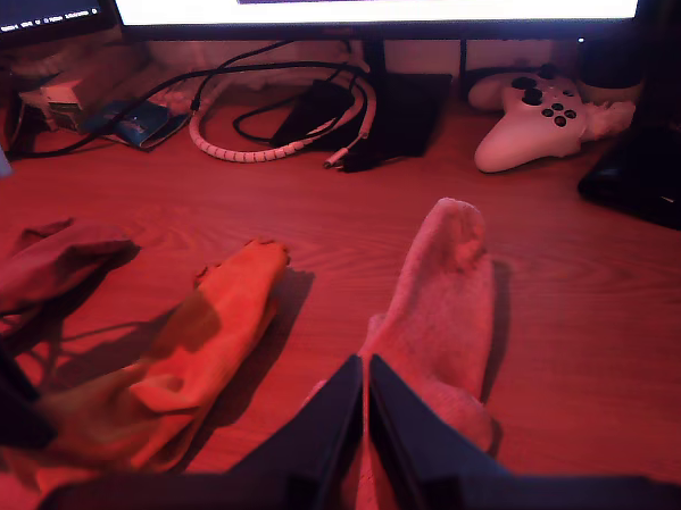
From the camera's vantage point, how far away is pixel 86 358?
403 millimetres

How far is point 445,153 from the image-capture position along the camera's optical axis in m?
0.54

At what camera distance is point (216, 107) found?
27.17 inches

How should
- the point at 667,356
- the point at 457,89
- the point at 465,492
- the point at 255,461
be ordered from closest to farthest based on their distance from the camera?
1. the point at 465,492
2. the point at 255,461
3. the point at 667,356
4. the point at 457,89

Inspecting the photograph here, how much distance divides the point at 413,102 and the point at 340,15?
140 millimetres

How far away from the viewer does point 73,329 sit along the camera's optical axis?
42.8 centimetres

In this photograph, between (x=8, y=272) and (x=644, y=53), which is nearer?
(x=8, y=272)

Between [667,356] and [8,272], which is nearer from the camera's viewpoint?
[667,356]

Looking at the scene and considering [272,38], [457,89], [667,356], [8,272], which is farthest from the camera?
[457,89]

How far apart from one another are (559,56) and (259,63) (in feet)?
1.22

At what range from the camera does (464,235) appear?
344 mm

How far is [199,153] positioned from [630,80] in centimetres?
46.4

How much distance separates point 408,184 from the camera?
0.51 meters

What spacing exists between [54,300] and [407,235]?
1.025ft

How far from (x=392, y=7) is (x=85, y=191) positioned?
1.249 feet

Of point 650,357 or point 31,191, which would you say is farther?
point 31,191

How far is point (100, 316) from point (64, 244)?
7.2 centimetres

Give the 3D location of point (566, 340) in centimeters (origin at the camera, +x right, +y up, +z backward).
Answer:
(15.5, -5.9, -34.9)

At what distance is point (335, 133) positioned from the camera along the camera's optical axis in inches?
22.78

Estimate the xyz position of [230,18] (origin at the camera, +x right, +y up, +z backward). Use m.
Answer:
(-0.116, 0.249, -0.553)

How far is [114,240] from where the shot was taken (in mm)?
477

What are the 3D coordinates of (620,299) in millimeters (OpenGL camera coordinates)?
(202, -32, -367)

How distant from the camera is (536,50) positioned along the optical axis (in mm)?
589
